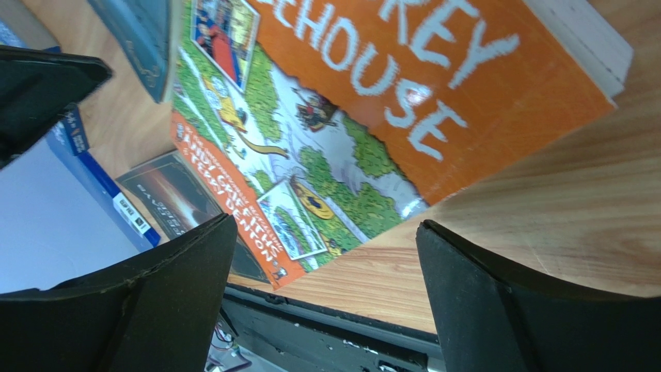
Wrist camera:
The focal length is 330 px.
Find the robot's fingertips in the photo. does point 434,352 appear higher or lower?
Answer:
Lower.
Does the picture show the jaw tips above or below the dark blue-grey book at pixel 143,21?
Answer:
Below.
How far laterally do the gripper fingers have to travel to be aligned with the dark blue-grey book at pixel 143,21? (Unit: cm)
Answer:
9.2cm to the left.
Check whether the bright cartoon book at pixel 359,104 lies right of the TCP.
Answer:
Yes.
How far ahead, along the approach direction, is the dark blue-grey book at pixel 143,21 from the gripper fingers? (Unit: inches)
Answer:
3.5in.
